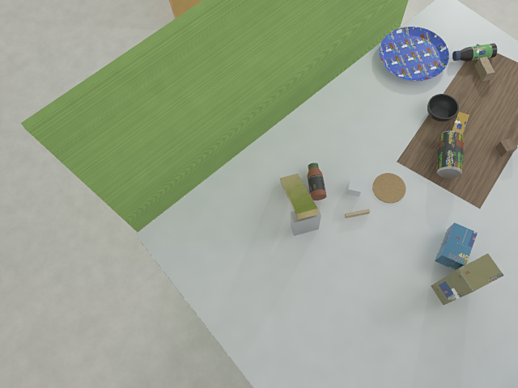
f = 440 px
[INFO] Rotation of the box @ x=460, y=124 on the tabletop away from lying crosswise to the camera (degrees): 65
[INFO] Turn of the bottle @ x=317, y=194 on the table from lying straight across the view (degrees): 83
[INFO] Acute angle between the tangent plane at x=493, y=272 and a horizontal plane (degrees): 0
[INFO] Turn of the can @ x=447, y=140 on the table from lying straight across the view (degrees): 78
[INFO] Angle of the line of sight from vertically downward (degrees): 23
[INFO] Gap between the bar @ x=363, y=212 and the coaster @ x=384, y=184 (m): 0.048
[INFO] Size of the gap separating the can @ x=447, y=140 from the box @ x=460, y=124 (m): 0.020
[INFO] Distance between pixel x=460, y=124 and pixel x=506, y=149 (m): 0.140
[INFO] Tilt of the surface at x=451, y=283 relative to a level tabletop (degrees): 90
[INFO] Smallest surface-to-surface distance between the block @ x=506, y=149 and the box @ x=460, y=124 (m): 0.098
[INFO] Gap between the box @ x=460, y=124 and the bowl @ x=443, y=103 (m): 0.010
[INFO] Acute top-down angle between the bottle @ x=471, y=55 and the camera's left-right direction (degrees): 7
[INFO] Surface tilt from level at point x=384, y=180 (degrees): 0
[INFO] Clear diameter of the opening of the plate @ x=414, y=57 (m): 0.215
